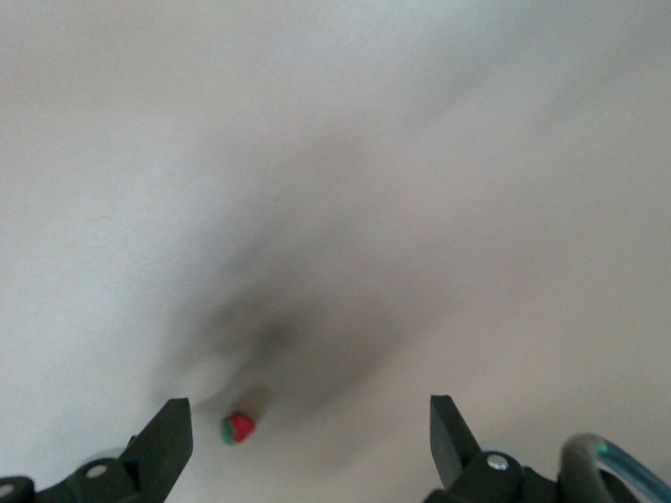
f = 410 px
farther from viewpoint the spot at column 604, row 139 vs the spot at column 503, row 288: the spot at column 503, row 288
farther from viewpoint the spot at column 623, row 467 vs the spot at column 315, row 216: the spot at column 315, row 216
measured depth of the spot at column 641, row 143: 33.3 cm
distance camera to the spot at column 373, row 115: 32.4 cm
